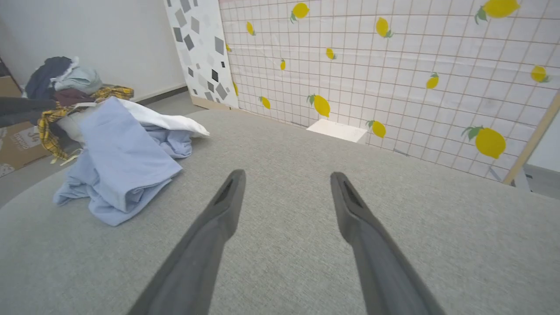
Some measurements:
Relative to the spot at [201, 164], how far back does the spot at [201, 97] sit?
=> 119.6 cm.
Report the depth value at the lemon-print wall at [394, 65]. Write 'n/a' for anything that's not in the picture.
=> 70.3 cm.
Find any garment. Give the pixel, then the depth in cm. Write 'n/a' for anything that's not in the picture.
=> [122, 162], 27.3 cm
Kindly provide the distance between the spot at [288, 239] and the spot at [436, 254].
=> 14.0 cm.
